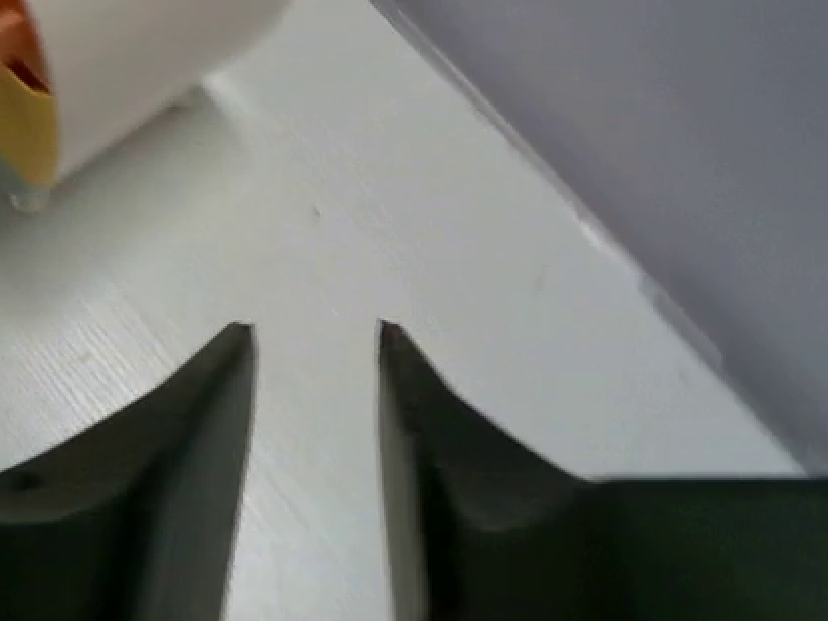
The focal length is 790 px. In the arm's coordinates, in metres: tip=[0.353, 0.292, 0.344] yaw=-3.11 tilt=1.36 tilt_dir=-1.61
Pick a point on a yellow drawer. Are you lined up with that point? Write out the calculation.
Yellow drawer: pixel (27, 113)
Where the gripper would land if it went straight down: (144, 537)
Offset right in the picture ≈ -0.081 m
Offset up in the picture ≈ 0.149 m
Picture right, in the arm's axes = (cos(yaw), sin(yaw)) = (cos(-3.11), sin(-3.11)) = (-1.000, -0.032)
Picture up, in the arm's axes = (-sin(yaw), cos(yaw)) = (0.032, -1.000)
Move = offset right · picture right + offset up · picture up = -0.081 · (-1.000, -0.032) + 0.149 · (0.032, -1.000) = (0.086, -0.146) m
Goal = tip + move = (0.353, 0.292) + (0.086, -0.146) = (0.439, 0.146) m
Distance to move = √(0.086² + (-0.146)²) = 0.169 m
Lined up (within 0.02 m)? 0.169 ≥ 0.02, so no
